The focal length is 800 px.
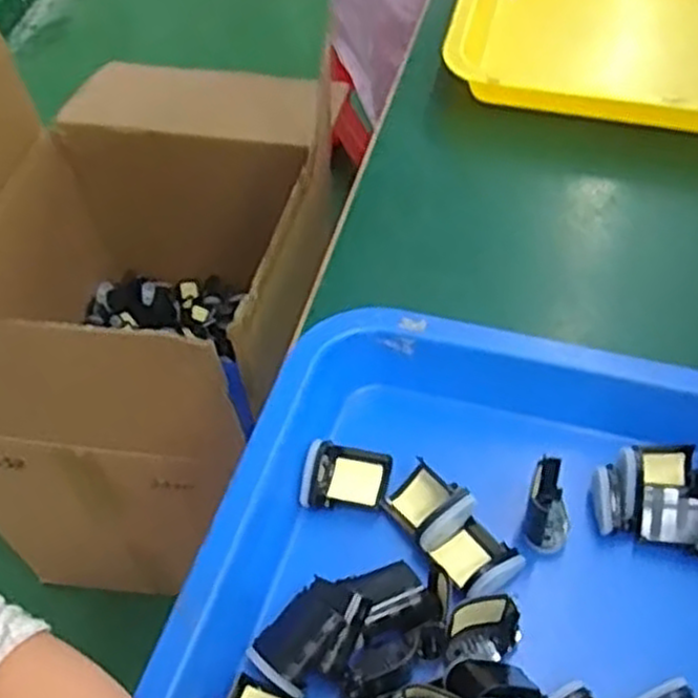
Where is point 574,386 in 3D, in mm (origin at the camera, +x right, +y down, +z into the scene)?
(122, 24, 426)

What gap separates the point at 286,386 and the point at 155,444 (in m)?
0.44

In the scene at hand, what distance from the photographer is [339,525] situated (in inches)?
15.93

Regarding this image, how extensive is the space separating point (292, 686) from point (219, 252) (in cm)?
109.2

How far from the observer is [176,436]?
807 mm

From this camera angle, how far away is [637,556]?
38.2 cm

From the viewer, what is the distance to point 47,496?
938 mm

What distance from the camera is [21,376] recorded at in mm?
760

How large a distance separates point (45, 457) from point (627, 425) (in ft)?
2.17

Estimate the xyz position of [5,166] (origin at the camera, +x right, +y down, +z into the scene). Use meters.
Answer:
(-0.418, -0.205, 1.095)

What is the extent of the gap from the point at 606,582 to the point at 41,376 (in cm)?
55.7

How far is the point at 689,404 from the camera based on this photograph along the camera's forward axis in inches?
15.88

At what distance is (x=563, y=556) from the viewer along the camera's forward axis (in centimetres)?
38.4

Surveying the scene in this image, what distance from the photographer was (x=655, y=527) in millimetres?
382

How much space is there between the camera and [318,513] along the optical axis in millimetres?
405

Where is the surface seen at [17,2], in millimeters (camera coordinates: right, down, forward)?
(-748, -750, 2119)
